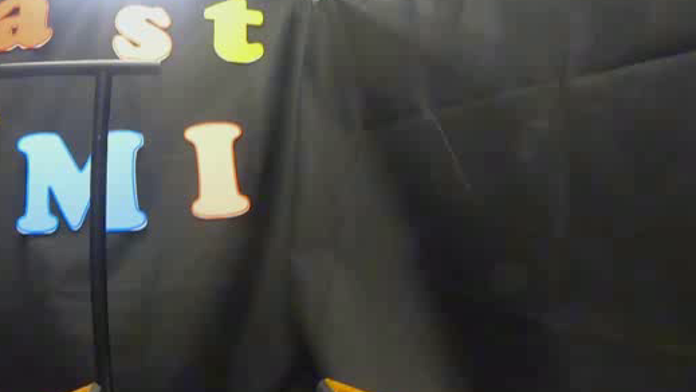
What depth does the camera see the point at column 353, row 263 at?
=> about 1.13 metres
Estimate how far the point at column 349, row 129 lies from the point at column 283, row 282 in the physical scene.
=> about 0.56 metres
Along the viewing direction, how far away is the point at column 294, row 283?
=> about 1.25 metres
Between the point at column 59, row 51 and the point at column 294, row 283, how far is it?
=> about 1.09 metres
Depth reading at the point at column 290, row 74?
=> about 1.39 metres
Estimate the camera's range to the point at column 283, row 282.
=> about 1.30 metres
